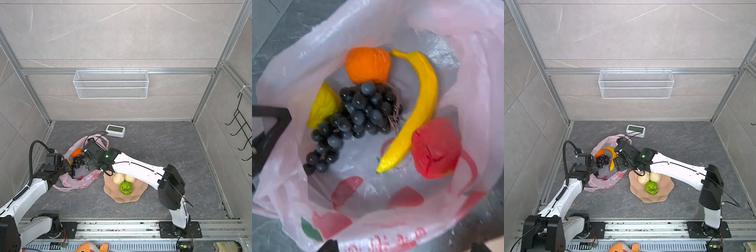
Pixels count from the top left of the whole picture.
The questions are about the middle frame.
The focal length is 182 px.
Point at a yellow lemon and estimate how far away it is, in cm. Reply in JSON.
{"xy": [323, 106], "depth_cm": 26.1}
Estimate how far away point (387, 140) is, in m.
0.29
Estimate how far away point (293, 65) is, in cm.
18.1
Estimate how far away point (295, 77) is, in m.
0.19
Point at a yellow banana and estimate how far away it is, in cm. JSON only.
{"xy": [423, 100], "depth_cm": 26.1}
